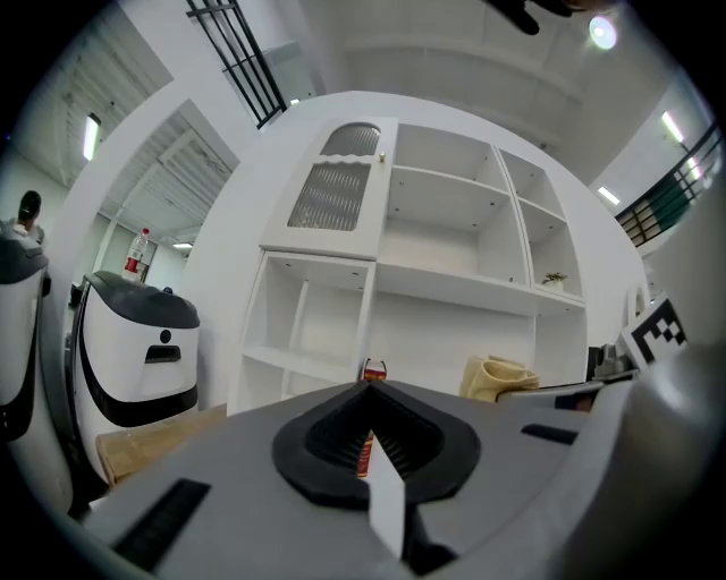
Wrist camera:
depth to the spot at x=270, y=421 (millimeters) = 56
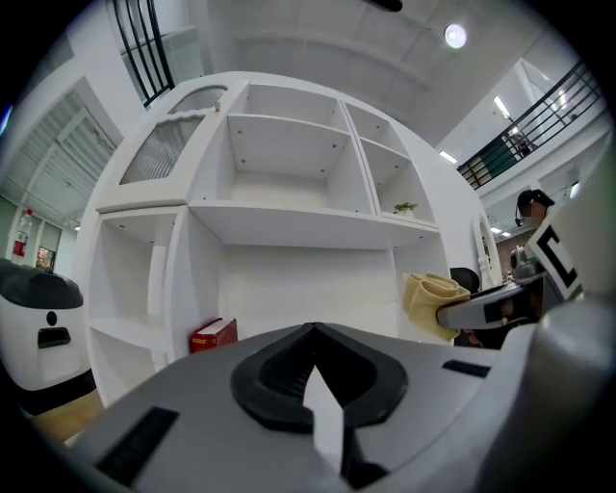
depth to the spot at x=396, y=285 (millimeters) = 581
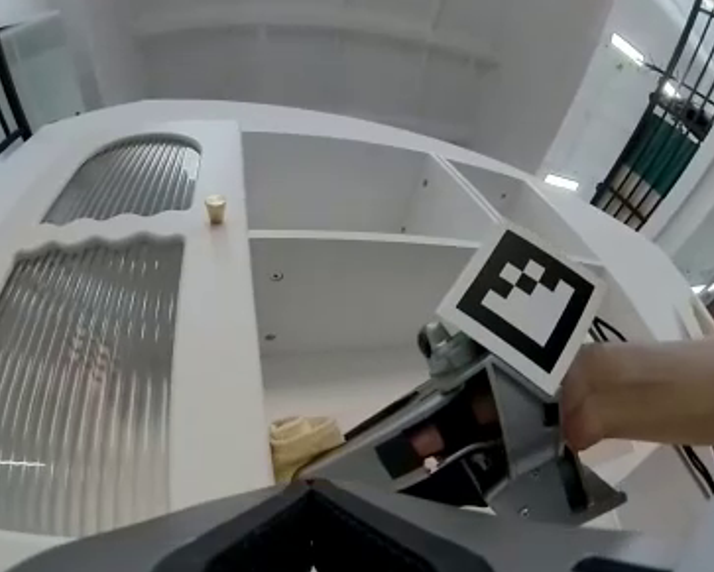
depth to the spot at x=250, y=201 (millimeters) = 570
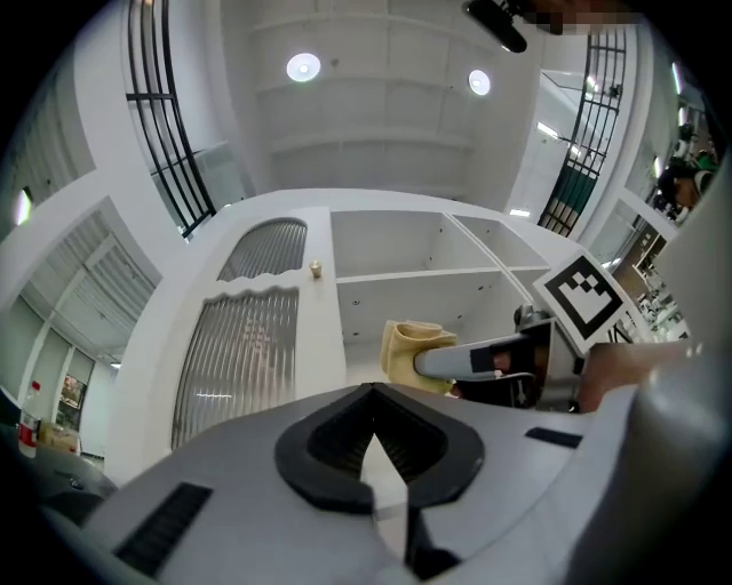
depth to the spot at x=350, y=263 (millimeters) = 631
